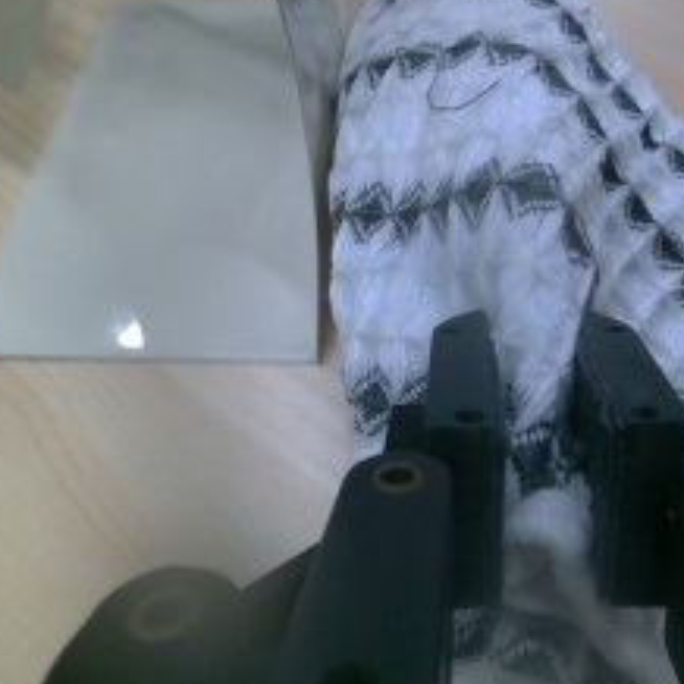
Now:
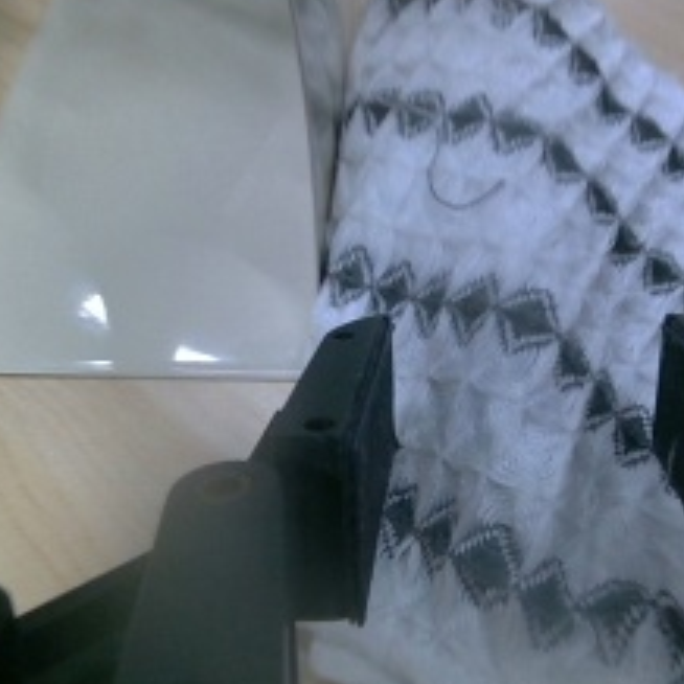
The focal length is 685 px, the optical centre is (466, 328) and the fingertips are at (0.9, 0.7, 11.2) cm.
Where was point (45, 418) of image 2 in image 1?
[85, 395]
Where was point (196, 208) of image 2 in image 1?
[213, 217]
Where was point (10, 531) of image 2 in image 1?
[55, 488]
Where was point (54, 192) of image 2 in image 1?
[94, 205]
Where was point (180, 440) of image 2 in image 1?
[200, 414]
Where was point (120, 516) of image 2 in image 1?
[149, 478]
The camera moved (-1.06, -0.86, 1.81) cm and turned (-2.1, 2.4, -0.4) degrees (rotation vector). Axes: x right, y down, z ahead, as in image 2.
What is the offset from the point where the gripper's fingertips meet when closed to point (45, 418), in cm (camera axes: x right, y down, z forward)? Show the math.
Same point in image 1: (85, 395)
Lens distortion: small
Without the rotation = (85, 395) rotated by (2.1, -2.4, 0.4) degrees = (47, 368)
Parallax in y = 368 − 418 = -50 px
Pixels from centre = 368 − 328 = 40 px
Depth = (focal length × move down − pixels from centre × move ahead) ÷ parallax = (685 × (-0.86) − 40 × 1.81) ÷ (-50) = (-589.1 − 72.4) ÷ (-50) = -661.5 ÷ (-50) = 13.2 cm
Right of the camera = (x − centre x) × depth ÷ focal length = (45 − 466) × 13.2 ÷ 685 = -8.1 cm
Down from the camera = (y − centre y) × depth ÷ focal length = (418 − 328) × 13.2 ÷ 685 = 1.7 cm
Offset = (right, down, depth) − fingertips = (-8.1, 1.7, 13.2) − (0.9, 0.7, 11.2) = (-9.0, 1.0, 2.0) cm
Between the fingers? no
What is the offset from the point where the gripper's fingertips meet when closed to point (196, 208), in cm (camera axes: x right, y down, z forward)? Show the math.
Same point in image 1: (213, 217)
Lens distortion: small
Without the rotation = (213, 217) rotated by (2.1, -2.4, 0.4) degrees = (179, 187)
Parallax in y = 187 − 208 = -21 px
Pixels from centre = 187 − 328 = -141 px
Depth = (focal length × move down − pixels from centre × move ahead) ÷ parallax = (685 × (-0.86) − (-141) × 1.81) ÷ (-21) = (-589.1 − (-255.21)) ÷ (-21) = -333.89 ÷ (-21) = 15.9 cm
Right of the camera = (x − centre x) × depth ÷ focal length = (196 − 466) × 15.9 ÷ 685 = -6.3 cm
Down from the camera = (y − centre y) × depth ÷ focal length = (208 − 328) × 15.9 ÷ 685 = -2.8 cm
Offset = (right, down, depth) − fingertips = (-6.3, -2.8, 15.9) − (0.9, 0.7, 11.2) = (-7.2, -3.5, 4.7) cm
Between the fingers? no
